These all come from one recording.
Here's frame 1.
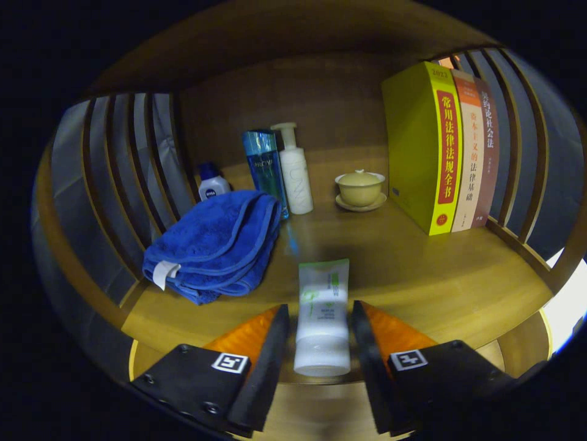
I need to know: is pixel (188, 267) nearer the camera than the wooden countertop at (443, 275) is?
no
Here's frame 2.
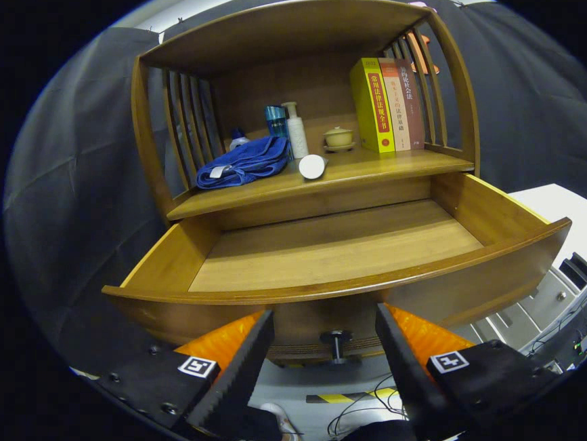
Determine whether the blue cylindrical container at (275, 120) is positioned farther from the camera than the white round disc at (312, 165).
yes
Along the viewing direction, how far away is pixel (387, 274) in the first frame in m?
0.186
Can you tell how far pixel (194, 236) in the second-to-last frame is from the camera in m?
0.212
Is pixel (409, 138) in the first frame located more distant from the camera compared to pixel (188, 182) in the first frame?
no
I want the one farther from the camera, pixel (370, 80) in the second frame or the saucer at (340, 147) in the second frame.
saucer at (340, 147) in the second frame
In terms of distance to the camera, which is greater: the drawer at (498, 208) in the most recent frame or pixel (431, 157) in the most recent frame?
pixel (431, 157) in the most recent frame
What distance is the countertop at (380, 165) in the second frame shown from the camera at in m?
0.336
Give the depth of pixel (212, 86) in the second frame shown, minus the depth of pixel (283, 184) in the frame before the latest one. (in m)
0.197
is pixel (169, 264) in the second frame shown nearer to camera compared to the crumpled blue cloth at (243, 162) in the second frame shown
yes
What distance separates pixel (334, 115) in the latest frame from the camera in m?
0.569
